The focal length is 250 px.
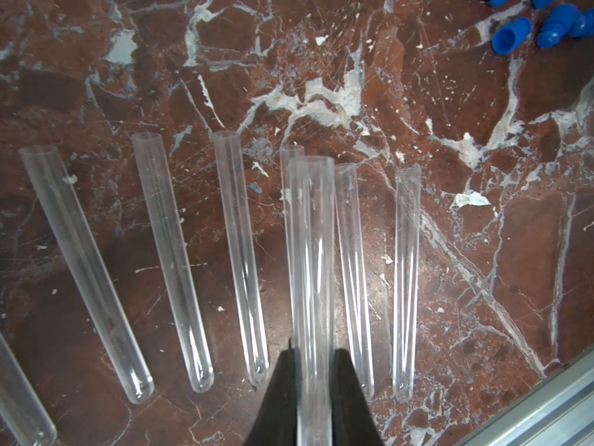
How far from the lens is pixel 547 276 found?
0.587ft

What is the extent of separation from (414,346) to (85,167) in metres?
0.241

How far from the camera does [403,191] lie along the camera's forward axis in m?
0.167

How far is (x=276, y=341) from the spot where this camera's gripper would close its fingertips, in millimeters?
83

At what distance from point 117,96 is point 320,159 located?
12.6 cm

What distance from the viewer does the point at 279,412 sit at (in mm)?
66

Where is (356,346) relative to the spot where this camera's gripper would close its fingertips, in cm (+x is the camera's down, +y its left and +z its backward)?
(3.2, -3.5, -8.0)

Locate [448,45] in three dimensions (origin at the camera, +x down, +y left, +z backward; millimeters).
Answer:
(-114, -104, -163)

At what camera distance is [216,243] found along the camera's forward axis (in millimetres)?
165

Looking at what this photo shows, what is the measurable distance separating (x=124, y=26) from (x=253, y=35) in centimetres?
7.4

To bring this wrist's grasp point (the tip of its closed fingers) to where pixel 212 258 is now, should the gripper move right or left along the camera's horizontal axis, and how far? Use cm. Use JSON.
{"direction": "left", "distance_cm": 6.1}

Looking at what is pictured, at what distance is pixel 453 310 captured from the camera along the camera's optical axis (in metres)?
0.177

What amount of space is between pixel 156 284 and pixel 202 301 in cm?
3.0

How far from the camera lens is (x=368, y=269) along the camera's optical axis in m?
0.171

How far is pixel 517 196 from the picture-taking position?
0.173 metres

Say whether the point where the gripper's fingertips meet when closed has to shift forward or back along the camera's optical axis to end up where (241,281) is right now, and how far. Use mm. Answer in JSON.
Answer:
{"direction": "forward", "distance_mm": 72}

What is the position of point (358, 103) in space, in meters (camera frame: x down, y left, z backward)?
(-0.074, -0.041, -0.163)

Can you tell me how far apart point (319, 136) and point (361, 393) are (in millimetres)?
136

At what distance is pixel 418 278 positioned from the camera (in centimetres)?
17.4

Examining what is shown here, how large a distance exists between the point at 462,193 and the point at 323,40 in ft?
0.446

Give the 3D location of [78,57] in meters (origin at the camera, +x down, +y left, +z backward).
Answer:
(-0.089, 0.125, -0.154)

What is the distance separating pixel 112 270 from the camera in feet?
0.536
